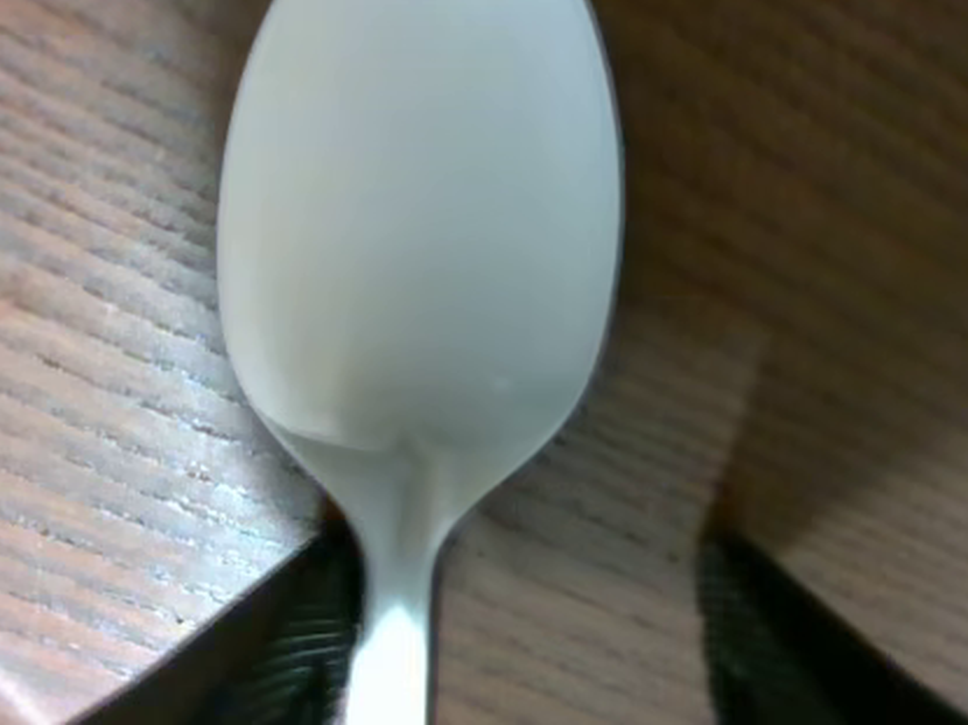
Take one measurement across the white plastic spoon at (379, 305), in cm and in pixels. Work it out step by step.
Physical size: about 3.8 cm
Edges: (220, 305), (612, 305)
Size in pixels = 612 - 220 = 392 px
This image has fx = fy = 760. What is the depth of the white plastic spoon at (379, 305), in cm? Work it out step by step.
Distance = focal length * physical size / size in pixels = 760 * 3.8 / 392 = 7.4 cm
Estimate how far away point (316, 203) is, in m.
0.07
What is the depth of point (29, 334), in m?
0.08
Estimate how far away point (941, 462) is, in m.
0.09
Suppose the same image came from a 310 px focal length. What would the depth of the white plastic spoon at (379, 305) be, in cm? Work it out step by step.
Distance = focal length * physical size / size in pixels = 310 * 3.8 / 392 = 3.0 cm
